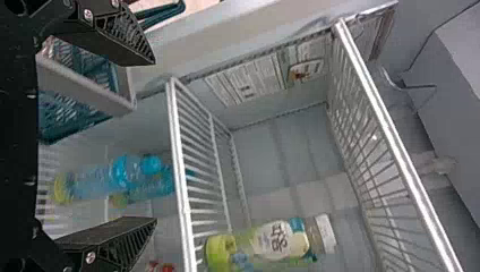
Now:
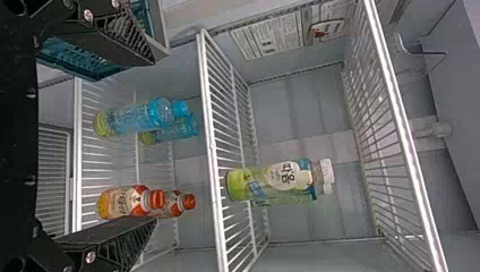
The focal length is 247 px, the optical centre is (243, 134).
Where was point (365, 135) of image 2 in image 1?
[362, 178]
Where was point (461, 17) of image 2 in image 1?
[439, 51]
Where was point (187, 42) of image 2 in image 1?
[158, 92]
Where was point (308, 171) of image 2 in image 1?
[303, 233]
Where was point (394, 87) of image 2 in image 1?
[389, 126]
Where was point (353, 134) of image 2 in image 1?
[348, 177]
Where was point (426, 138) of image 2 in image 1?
[427, 176]
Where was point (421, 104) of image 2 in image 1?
[415, 140]
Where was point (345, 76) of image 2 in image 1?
[332, 116]
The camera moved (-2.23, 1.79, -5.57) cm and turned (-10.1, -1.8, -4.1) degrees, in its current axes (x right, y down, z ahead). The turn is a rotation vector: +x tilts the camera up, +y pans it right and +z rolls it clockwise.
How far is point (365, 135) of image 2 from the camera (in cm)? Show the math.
In image 1: (362, 178)
Lens distortion: small
With the camera's turn undone = (362, 178) rotated by (10.1, 1.8, 4.1) degrees = (367, 143)
Parallax in y = 143 - 135 = 8 px, too small to triangulate
Estimated depth ≈ 56.7 cm
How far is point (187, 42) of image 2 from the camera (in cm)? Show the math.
In image 1: (158, 92)
Lens distortion: small
With the camera's turn undone = (158, 92) rotated by (10.1, 1.8, 4.1) degrees = (168, 40)
Parallax in x = 168 - 187 = -19 px
Pixels from centre = 168 - 243 = -75 px
Depth = (focal length × move right - pixels from centre × move ahead) / parallax = (247 × (-2.23) - (-75) × (-5.57)) / (-19) = (-550.81 - 417.75) / (-19) = -968.56 / (-19) = 51.0 cm
